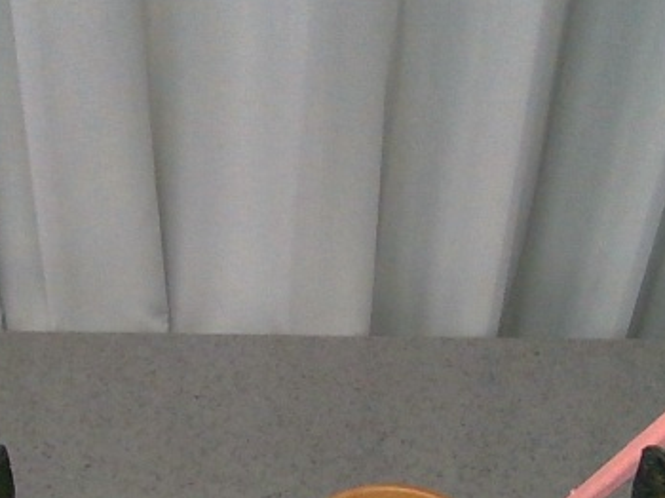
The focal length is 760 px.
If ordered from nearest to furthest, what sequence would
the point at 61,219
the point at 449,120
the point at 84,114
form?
1. the point at 84,114
2. the point at 61,219
3. the point at 449,120

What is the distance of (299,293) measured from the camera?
0.616m

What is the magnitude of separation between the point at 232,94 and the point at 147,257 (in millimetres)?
146

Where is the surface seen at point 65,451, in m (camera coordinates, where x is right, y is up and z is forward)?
(-0.180, -0.137, 0.486)

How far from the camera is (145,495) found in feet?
1.501

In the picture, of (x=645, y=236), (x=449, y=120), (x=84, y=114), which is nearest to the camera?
(x=84, y=114)

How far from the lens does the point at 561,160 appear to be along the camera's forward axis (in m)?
0.643

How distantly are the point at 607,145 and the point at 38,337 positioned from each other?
0.483 metres

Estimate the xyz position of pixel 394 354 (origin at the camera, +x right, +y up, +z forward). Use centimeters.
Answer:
(4.8, -8.6, 61.5)

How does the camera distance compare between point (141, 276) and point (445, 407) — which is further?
point (141, 276)

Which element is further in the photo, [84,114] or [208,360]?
[208,360]

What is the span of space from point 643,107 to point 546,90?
7.7 centimetres

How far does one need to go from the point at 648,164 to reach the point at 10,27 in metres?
0.482

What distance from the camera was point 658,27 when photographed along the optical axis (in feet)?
1.899

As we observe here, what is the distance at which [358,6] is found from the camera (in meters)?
0.527

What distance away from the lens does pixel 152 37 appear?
54.3 centimetres

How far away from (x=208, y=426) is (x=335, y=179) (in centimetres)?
20.6

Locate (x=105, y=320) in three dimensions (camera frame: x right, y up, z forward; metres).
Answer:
(-0.189, -0.059, 0.611)

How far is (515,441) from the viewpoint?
0.532 meters

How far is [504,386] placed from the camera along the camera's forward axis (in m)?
0.588

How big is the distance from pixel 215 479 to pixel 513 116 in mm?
338

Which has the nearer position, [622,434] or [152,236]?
[622,434]

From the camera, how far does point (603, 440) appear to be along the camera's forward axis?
1.780 ft
